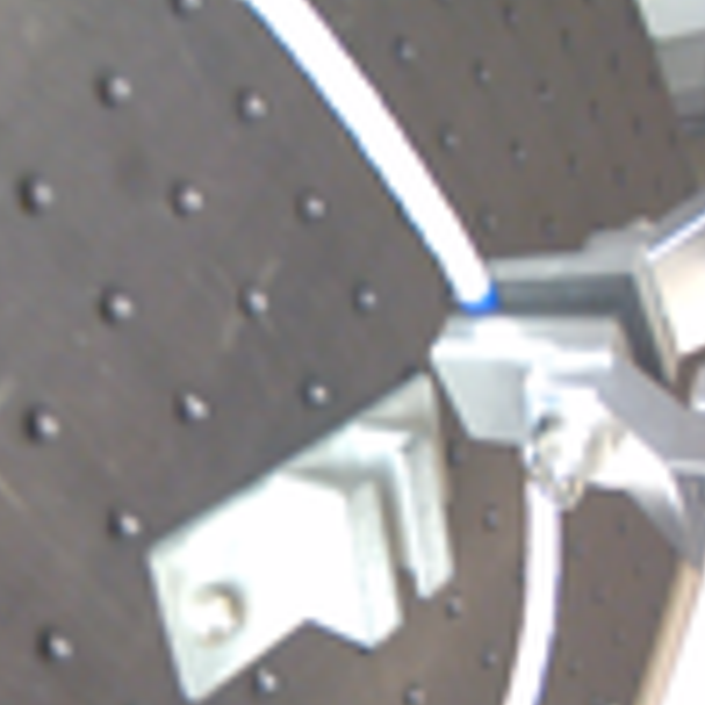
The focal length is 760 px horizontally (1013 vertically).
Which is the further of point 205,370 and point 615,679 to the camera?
point 615,679

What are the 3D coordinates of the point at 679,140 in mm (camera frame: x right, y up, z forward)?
(155, 74, 330)

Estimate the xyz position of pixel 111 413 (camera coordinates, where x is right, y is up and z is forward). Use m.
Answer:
(-0.050, -0.010, 0.153)

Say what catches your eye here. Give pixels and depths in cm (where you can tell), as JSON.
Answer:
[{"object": "small metal fixture", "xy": [305, 564], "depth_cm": 17.7}, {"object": "white cord", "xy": [327, 82]}]

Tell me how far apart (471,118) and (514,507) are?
0.095 m

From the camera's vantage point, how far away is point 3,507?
13.7 centimetres

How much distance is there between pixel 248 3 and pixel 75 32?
0.041m

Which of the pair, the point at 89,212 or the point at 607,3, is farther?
the point at 607,3

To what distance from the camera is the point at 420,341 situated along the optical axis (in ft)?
0.699

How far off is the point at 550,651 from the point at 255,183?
0.557 feet

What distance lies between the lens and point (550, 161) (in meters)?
0.255

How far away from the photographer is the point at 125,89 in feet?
0.503

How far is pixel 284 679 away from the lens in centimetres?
18.3

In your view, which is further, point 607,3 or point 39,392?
point 607,3

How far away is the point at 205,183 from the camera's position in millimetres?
167

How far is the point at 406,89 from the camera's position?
0.208 metres

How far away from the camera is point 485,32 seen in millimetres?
232

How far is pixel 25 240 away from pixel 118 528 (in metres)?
0.050
